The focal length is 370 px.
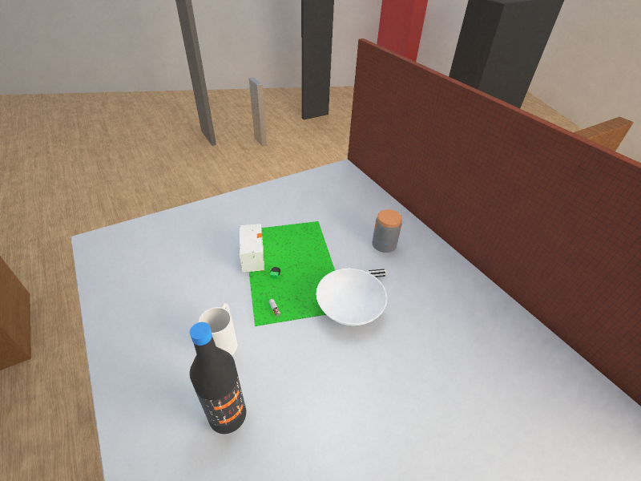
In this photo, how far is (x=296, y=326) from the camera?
0.920 meters

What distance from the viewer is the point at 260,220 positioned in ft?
3.996

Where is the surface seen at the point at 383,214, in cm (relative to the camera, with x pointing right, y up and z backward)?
(18.2, 7.5, -107.6)

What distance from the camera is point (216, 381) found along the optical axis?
0.604 meters

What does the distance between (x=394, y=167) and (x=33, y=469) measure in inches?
64.36

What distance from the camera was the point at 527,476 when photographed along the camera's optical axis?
69.4cm

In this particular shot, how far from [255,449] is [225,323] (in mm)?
273

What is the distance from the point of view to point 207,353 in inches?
22.63

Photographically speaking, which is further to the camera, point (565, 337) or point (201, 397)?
point (565, 337)

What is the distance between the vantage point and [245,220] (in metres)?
1.216

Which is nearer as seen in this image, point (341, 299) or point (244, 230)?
point (341, 299)

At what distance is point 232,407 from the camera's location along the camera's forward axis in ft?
2.218

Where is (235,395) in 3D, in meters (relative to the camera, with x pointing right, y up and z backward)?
(-0.152, -0.278, -0.666)

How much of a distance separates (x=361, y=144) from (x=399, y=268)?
1.848 ft

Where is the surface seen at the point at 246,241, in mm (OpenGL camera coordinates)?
(-205, -3, -1027)

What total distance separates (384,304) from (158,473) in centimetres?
58.0

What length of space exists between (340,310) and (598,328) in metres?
0.588

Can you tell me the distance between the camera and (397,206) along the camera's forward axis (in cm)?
129.7

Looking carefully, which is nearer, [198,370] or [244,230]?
[198,370]

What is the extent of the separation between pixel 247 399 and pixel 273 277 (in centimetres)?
33.7

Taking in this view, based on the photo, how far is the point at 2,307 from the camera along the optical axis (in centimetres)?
150.1
